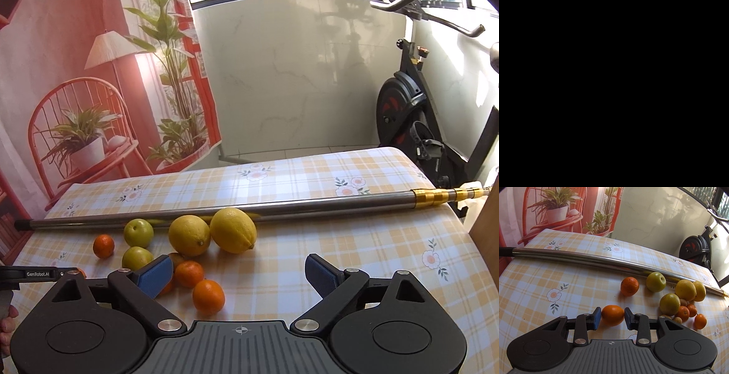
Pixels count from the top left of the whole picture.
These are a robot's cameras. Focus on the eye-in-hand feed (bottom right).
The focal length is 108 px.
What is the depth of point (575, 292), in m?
0.204
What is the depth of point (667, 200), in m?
0.861
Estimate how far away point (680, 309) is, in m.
0.195
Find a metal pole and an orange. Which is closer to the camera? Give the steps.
Metal pole: pixel (588, 259), depth ≈ 24.2 cm
Orange: pixel (612, 314), depth ≈ 13.8 cm
Depths: 13.8 < 24.2
Closer to the camera: orange
